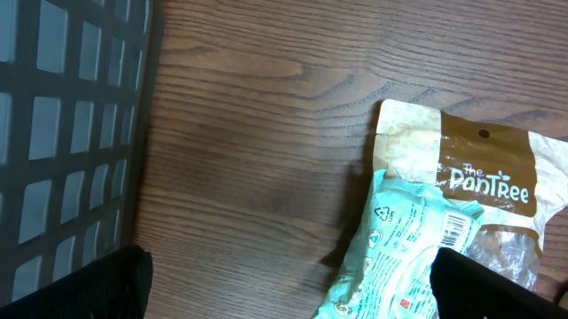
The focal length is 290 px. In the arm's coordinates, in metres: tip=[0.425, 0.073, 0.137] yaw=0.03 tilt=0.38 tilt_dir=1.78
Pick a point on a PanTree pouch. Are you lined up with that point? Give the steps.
PanTree pouch: at (493, 164)
Spot straight below the gripper: (295, 186)
Offset right in the image ~ 0.137 m
Offset up in the image ~ 0.024 m
Image right, in the arm's axes = (cos(yaw), sin(yaw)) = (cos(0.03), sin(0.03)) = (1.000, 0.030)
Image up, in the arm's axes = (-sin(yaw), cos(yaw)) = (-0.030, 1.000)
Move = offset right * image right + offset up * image up = 0.137 * (1.000, 0.030) + 0.024 * (-0.030, 1.000) = (0.136, 0.028) m
Goal = tip + move = (0.425, 0.073) + (0.136, 0.028) = (0.561, 0.101) m
Distance to move = sqrt(0.136**2 + 0.028**2) = 0.139 m
Lined up (within 0.02 m)? 0.139 >= 0.02, so no
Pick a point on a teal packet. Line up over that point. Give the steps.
Teal packet: at (413, 222)
Spot straight below the gripper: (295, 186)
Offset right in the image ~ 0.076 m
Offset up in the image ~ -0.012 m
Image right, in the arm's axes = (cos(yaw), sin(yaw)) = (cos(0.03), sin(0.03)) = (1.000, 0.030)
Image up, in the arm's axes = (-sin(yaw), cos(yaw)) = (-0.030, 1.000)
Move = offset right * image right + offset up * image up = 0.076 * (1.000, 0.030) + (-0.012) * (-0.030, 1.000) = (0.076, -0.010) m
Goal = tip + move = (0.425, 0.073) + (0.076, -0.010) = (0.501, 0.063) m
Distance to move = sqrt(0.076**2 + (-0.010)**2) = 0.077 m
Lined up before moving (within 0.02 m)? 0.077 >= 0.02, so no
